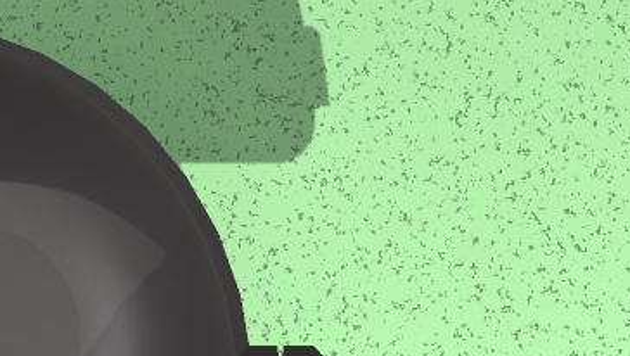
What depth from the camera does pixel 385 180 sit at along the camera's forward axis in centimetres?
22.9

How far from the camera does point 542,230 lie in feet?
0.766

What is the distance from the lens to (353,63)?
229 mm

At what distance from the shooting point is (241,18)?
8.87 inches

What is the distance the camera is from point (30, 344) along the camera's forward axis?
0.706 feet

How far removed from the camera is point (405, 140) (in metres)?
0.230

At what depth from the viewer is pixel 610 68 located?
0.773 feet

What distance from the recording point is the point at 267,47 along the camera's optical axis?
0.742 feet

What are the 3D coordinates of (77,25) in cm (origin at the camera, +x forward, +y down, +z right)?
(22.1, -4.4, -6.8)

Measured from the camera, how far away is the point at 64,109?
0.607ft
